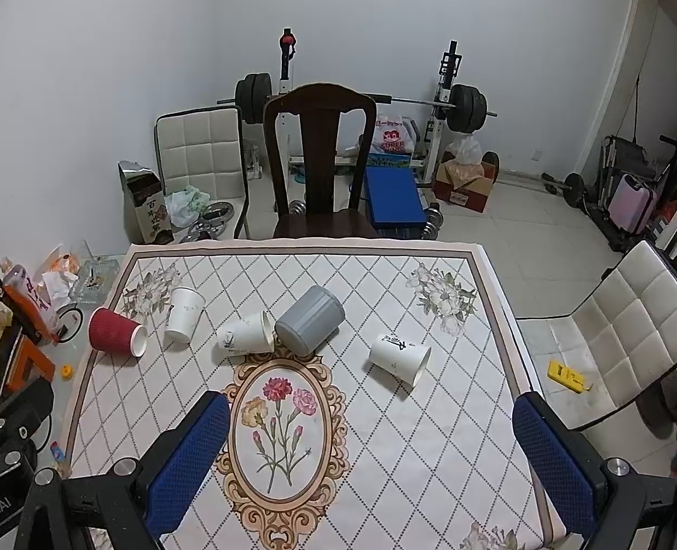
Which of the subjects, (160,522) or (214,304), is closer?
(160,522)

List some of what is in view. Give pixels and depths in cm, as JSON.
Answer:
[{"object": "grey cup", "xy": [310, 312], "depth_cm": 55.6}, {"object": "white cup", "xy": [184, 308], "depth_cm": 58.0}, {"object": "red ribbed cup", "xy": [116, 333], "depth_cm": 52.2}, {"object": "white padded chair", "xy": [631, 330], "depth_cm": 73.9}]

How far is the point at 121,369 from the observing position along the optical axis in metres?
0.54

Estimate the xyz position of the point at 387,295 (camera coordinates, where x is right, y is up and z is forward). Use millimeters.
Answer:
(100, -43, 686)

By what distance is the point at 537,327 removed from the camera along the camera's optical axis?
994mm

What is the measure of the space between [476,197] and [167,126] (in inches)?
75.29

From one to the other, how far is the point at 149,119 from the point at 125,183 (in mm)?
350

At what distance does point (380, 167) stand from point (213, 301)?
5.353 ft

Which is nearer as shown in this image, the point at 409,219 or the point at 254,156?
the point at 409,219

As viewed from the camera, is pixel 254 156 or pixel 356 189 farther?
pixel 254 156

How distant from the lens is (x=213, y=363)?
0.56m

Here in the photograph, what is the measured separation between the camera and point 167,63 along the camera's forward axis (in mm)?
1218

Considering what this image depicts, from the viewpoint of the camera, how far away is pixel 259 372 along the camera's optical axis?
55.8cm

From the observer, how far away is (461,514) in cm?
38.5

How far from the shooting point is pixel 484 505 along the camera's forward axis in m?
0.39

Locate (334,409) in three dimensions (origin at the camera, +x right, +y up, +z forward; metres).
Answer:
(-0.009, -0.216, 0.515)

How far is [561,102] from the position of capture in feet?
6.68

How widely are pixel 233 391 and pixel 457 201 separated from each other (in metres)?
2.06
